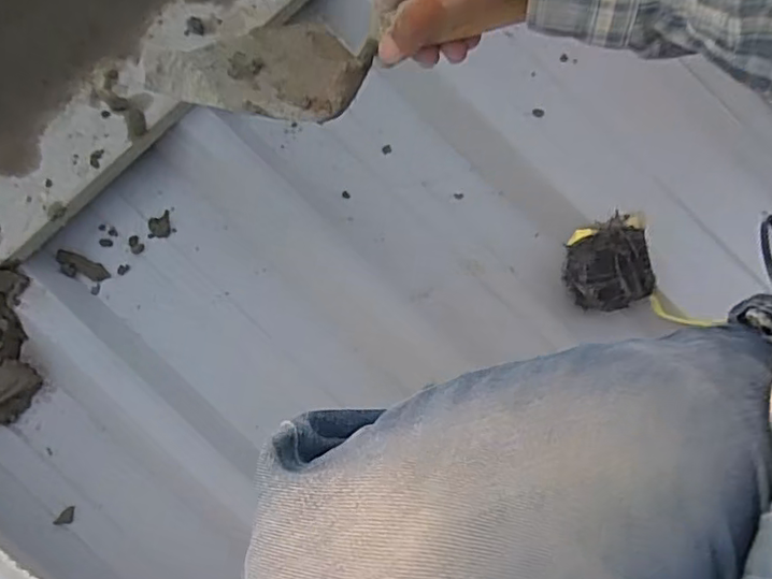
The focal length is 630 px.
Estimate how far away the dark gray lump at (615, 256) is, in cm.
58.8
